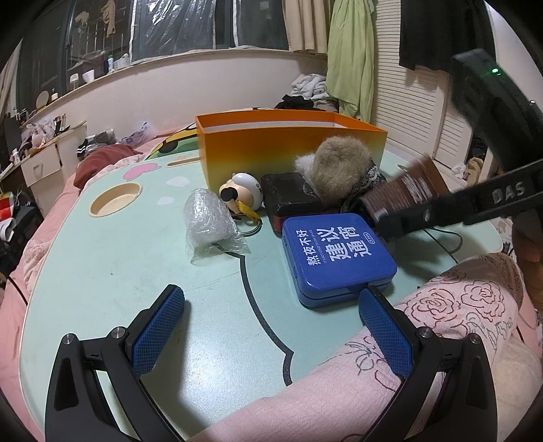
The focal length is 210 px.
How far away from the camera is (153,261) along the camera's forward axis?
0.139 metres

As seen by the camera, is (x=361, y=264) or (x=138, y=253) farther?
(x=138, y=253)

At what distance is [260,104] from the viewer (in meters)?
1.351

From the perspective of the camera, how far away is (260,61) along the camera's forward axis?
114.4cm

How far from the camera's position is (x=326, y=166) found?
16.7cm

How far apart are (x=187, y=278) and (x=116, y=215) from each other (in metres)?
0.135

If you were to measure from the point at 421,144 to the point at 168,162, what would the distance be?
44.69 inches

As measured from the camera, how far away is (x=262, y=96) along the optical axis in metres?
1.320

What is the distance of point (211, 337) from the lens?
3.95 inches

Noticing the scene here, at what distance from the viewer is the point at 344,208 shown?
0.175m

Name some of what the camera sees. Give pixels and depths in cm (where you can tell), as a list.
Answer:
- pale green table (112,272): 12.6 cm
- open orange box (288,150): 20.2 cm
- pink flowered quilt (441,323)
- black block (288,196): 16.2 cm
- furry ball (339,170): 16.5 cm
- white toy (243,192): 17.7 cm

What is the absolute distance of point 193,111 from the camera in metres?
1.233

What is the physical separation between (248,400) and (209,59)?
164.9 cm

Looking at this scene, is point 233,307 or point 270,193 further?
point 270,193

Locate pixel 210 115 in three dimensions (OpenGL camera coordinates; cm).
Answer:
(-9.2, 17.8, -27.5)

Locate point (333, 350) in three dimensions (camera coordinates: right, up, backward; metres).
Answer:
(0.034, -0.064, -0.096)

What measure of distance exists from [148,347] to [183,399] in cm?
3.4

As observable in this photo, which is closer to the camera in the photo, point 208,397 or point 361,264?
point 208,397
